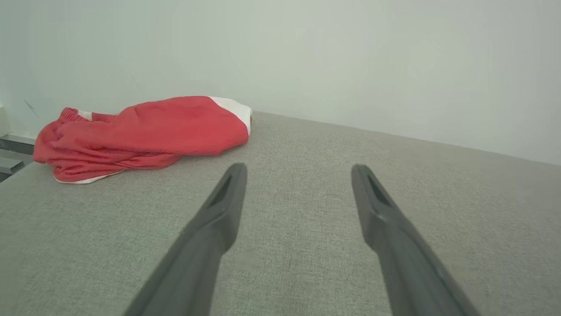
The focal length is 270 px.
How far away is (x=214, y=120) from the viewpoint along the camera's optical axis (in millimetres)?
356

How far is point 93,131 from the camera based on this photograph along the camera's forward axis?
297 mm

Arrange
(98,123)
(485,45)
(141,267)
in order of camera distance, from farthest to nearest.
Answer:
(485,45), (98,123), (141,267)

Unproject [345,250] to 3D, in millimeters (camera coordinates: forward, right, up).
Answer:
(241, 59, -83)

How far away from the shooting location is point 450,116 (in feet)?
2.16

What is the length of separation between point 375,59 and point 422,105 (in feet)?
0.56

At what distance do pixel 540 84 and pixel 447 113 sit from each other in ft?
0.73

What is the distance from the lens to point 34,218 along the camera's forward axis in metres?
0.24

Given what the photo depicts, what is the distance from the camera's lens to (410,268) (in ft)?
0.21

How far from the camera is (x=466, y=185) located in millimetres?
348

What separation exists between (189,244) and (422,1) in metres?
0.68

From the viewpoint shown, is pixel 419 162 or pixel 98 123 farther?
pixel 419 162

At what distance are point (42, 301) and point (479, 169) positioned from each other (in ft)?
1.71

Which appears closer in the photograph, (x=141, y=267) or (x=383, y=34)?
(x=141, y=267)

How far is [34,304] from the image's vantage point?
18.7cm

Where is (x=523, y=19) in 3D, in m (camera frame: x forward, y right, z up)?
(0.535, 0.536, 0.305)

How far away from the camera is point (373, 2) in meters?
0.55

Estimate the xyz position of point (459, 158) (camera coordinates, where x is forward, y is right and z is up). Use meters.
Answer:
(0.421, 0.292, 0.000)

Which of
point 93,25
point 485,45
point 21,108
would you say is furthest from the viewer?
point 21,108

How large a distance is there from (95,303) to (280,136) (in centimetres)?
28.7

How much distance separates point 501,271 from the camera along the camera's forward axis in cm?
23.5

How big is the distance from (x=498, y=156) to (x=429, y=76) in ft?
0.84

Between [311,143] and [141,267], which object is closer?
[141,267]
